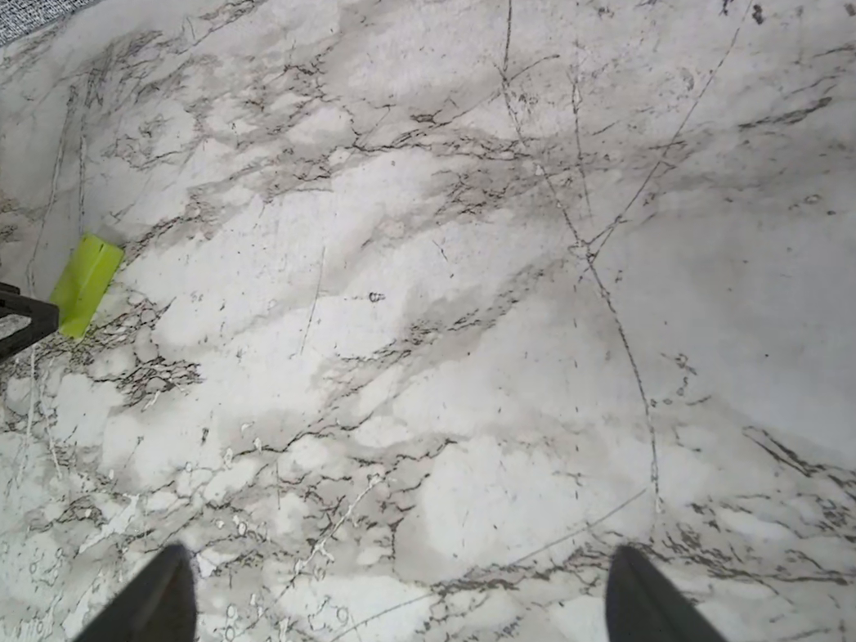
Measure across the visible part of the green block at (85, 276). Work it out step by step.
True span ~ 6.2 cm
Opposite edges: (59, 330), (104, 241)
Span in pixels = sqrt((104 - 59)**2 + (330 - 241)**2) = 100 px
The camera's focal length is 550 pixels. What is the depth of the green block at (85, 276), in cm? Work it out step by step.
Distance = focal length * true span / span in pixels = 550 * 6.2 / 100 = 34.1 cm
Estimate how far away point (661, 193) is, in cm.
22.0
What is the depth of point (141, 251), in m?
0.360
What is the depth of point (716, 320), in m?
0.197
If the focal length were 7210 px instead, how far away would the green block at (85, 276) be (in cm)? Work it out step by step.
Distance = focal length * true span / span in pixels = 7210 * 6.2 / 100 = 447.0 cm
